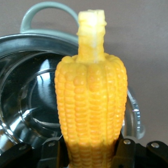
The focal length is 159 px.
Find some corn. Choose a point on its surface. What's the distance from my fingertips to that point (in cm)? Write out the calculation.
Where the fingertips would meet: at (94, 128), depth ≈ 16.4 cm
Corn: at (92, 102), depth ≈ 9.9 cm
Forward = object depth - fingertip depth = 9.9 - 16.4 = -6.5 cm
Right of the fingertips ≈ 0.3 cm
Down from the fingertips ≈ -4.0 cm
Distance = √(forward² + right² + down²) = √((-6.5)² + 0.3² + (-4.0)²) = 7.6 cm
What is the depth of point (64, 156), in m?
0.120
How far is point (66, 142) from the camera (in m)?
0.115
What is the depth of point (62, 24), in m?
0.291
